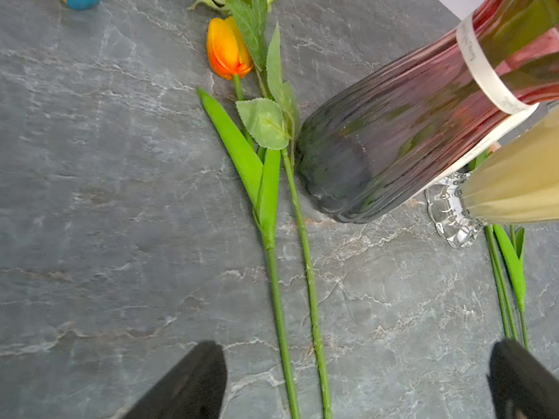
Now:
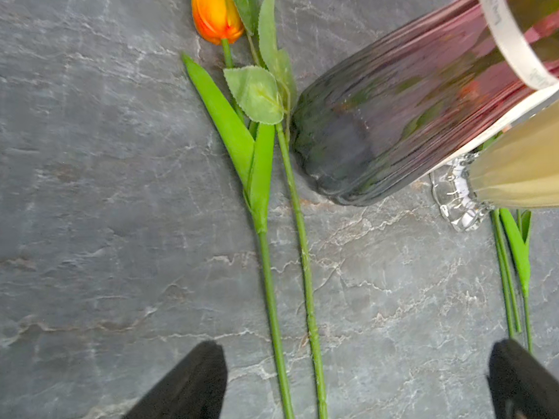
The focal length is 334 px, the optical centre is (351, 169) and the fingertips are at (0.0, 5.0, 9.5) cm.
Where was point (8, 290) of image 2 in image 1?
[49, 300]
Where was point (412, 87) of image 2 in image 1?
[404, 113]
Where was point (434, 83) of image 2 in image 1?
[423, 109]
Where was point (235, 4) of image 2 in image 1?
[246, 44]
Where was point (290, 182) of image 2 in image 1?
[295, 202]
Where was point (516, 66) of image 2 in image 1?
[490, 95]
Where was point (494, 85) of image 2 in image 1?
[475, 110]
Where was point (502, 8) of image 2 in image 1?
[476, 47]
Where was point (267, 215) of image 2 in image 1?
[275, 233]
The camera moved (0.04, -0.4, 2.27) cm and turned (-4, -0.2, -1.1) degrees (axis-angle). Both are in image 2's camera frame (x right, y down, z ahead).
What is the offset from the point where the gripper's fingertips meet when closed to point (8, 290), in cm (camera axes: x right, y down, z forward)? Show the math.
Same point in image 1: (49, 300)
Lens distortion: small
With the camera's turn undone = (49, 300) rotated by (4, 0.2, 1.1) degrees = (56, 268)
Disparity in x = 56 - 8 = 48 px
Pixels from centre = 56 - 351 = -295 px
Depth = (focal length * move right - pixels from centre * move ahead) / disparity = (334 * 0.04 - (-295) * 2.27) / 48 = (13.36 - (-669.65)) / 48 = 683.01 / 48 = 14.2 cm
Right of the camera ~ -14.7 cm
Down from the camera ~ 4.9 cm
Offset = (right, down, depth) - fingertips = (-14.7, 4.9, 14.2) - (0.0, 5.0, 9.5) = (-14.7, -0.1, 4.7) cm
Would the fingertips close on that exact spot? no
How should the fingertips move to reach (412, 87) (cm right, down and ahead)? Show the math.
Same point in image 1: (404, 113)
Lens distortion: small
With the camera's turn undone = (404, 113) rotated by (4, 0.2, 1.1) degrees = (407, 90)
Disparity in x = 407 - 412 = -5 px, too small to triangulate
Depth ~ 18.9 cm
Right of the camera ~ 3.4 cm
Down from the camera ~ -4.3 cm
Offset = (right, down, depth) - fingertips = (3.4, -4.3, 18.9) - (0.0, 5.0, 9.5) = (3.4, -9.3, 9.4) cm
Would the fingertips close on that exact spot? no
